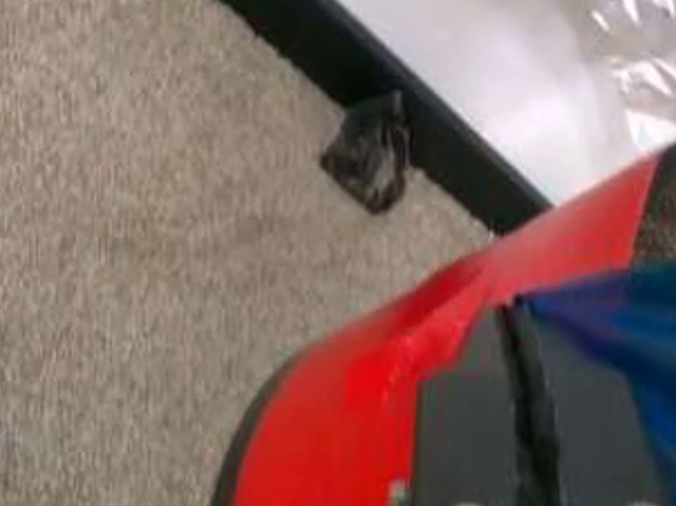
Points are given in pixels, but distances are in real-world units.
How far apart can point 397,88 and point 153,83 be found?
162 millimetres

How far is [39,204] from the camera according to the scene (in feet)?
1.27

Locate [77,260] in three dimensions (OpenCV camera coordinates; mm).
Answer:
(-127, 4, 387)

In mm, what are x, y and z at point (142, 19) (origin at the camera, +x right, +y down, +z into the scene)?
(-111, -101, 458)

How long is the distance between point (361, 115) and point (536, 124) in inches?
4.95

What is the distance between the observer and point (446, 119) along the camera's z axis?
1.733 ft

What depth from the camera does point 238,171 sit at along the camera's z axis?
466 mm

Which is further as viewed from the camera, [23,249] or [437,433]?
[23,249]

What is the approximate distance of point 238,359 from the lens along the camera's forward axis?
0.42m

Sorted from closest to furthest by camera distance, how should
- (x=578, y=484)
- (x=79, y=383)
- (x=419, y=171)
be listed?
(x=578, y=484) → (x=79, y=383) → (x=419, y=171)

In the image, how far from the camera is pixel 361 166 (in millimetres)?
518

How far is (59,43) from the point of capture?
421 mm

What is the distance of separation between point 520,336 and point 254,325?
1.060 feet

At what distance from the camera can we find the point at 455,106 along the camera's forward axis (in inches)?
20.68

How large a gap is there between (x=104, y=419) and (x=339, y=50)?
24.1 cm

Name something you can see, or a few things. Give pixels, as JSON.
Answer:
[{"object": "red bin", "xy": [365, 437]}]

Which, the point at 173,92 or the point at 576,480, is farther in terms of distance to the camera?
the point at 173,92

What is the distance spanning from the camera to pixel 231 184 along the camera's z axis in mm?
459
